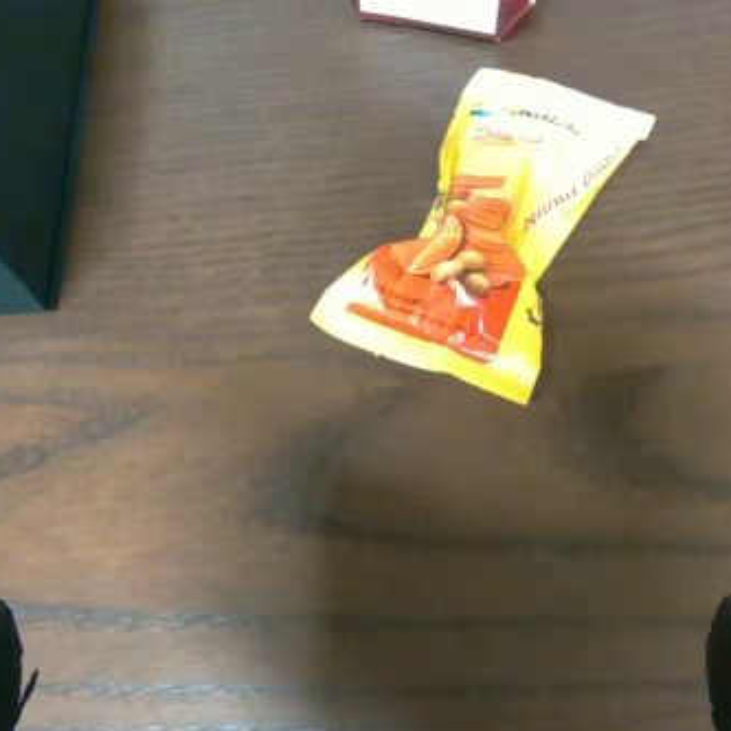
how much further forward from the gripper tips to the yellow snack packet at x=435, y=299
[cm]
11.8

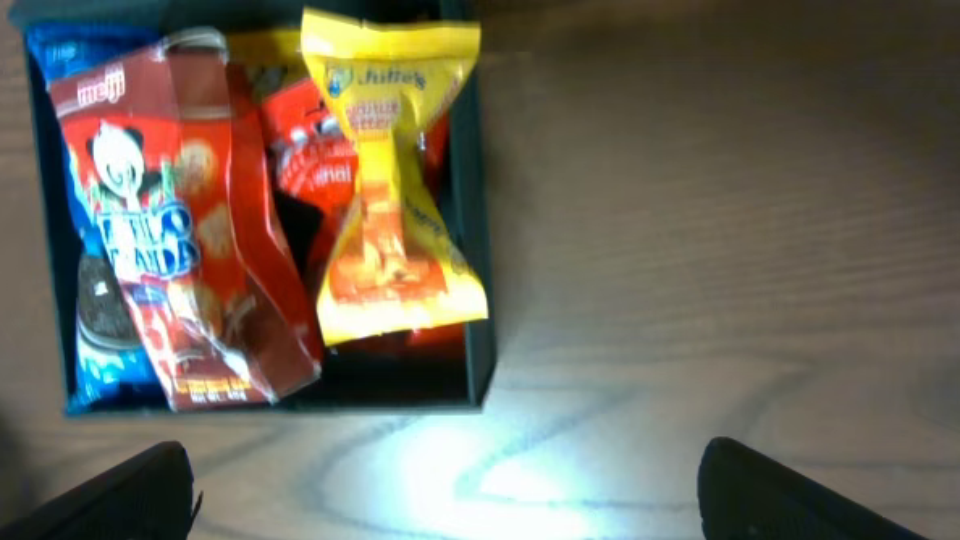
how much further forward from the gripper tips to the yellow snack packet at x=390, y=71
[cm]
12.5

